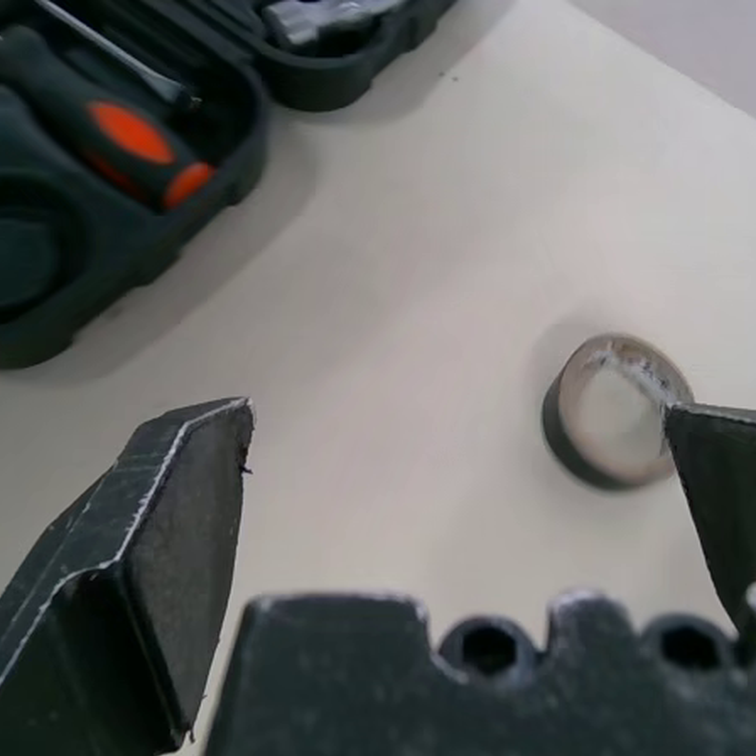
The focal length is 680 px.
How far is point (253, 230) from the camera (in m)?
0.246
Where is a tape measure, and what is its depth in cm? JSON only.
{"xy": [610, 397], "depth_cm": 24.0}
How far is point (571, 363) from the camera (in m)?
0.229
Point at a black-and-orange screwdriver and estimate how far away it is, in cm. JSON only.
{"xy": [113, 134], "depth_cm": 22.4}
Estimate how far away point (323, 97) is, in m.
0.260
